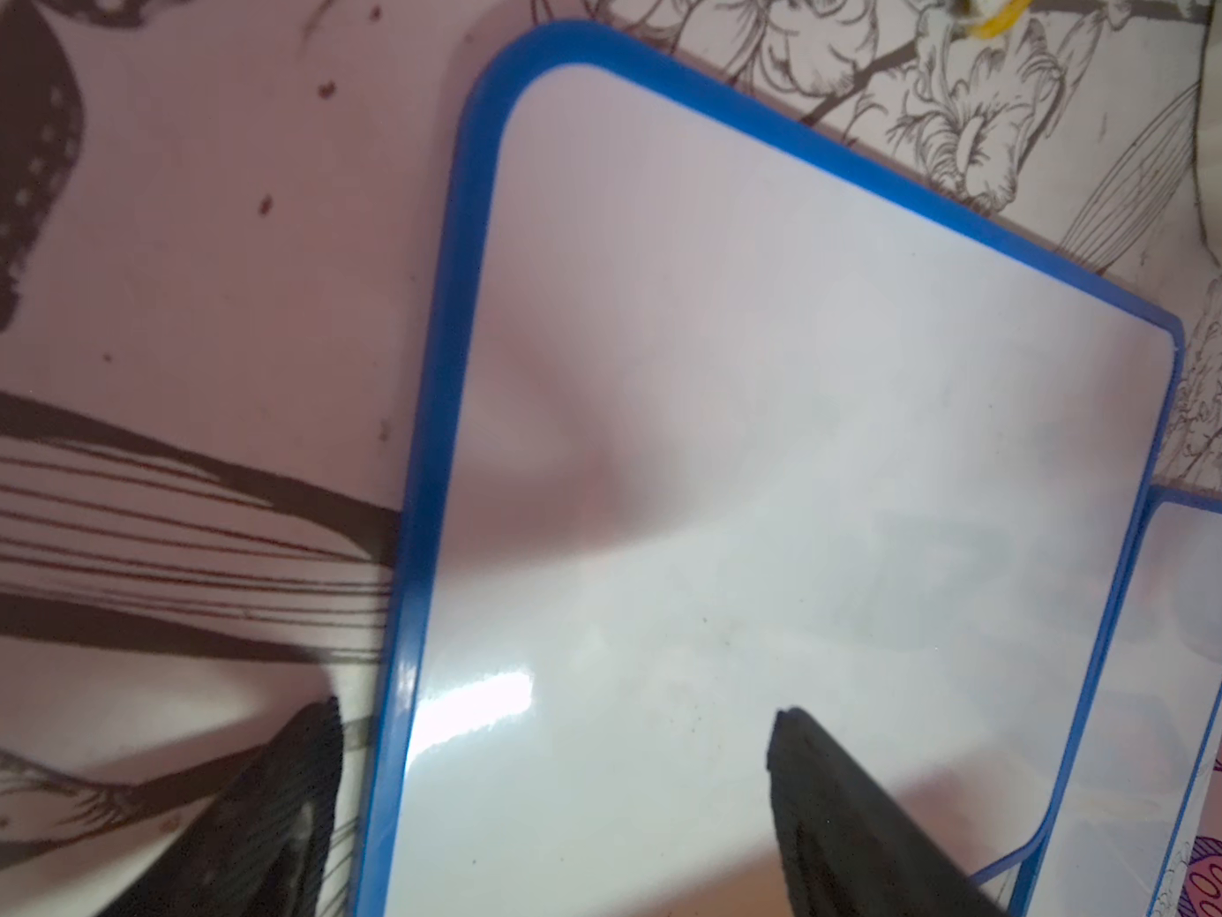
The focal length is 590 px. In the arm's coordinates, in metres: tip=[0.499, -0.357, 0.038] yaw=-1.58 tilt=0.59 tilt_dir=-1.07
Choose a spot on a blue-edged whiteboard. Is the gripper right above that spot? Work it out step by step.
Blue-edged whiteboard: at (789, 427)
Spot straight below the gripper: (519, 689)
Error right in the image: about 0.063 m
Error up in the image: about 0.039 m
Image right, in the arm's axes = (cos(yaw), sin(yaw)) = (cos(-1.58), sin(-1.58)) = (-0.009, -1.000)
Image up, in the arm's axes = (-sin(yaw), cos(yaw)) = (1.000, -0.009)
Move = error right * image right + error up * image up = 0.063 * (-0.009, -1.000) + 0.039 * (1.000, -0.009) = (0.038, -0.063) m
Goal = tip + move = (0.499, -0.357) + (0.038, -0.063) = (0.537, -0.420) m
Distance to move = sqrt(0.038^2 + (-0.063)^2) = 0.074 m
Lined up (within 0.02 m)? 0.074 >= 0.02, so no
